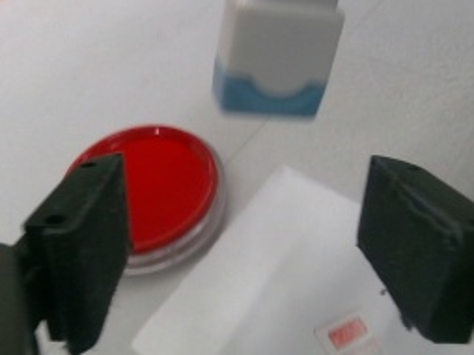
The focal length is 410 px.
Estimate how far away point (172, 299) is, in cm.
16.8
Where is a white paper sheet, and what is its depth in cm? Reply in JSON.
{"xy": [271, 299], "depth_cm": 16.1}
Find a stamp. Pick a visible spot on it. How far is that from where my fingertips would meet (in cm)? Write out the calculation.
Where the fingertips would meet: at (236, 204), depth ≈ 10.8 cm
Stamp: at (280, 47), depth ≈ 8.9 cm
Ahead = object depth - fingertip depth = 8.9 - 10.8 = -1.9 cm
Right of the fingertips ≈ 0.9 cm
Down from the fingertips ≈ -3.4 cm
Straight-line distance = sqrt(ahead^2 + right^2 + down^2) = sqrt((-1.9)^2 + 0.9^2 + (-3.4)^2) = 4.0 cm
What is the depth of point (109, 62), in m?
0.277
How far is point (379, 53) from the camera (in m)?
0.242
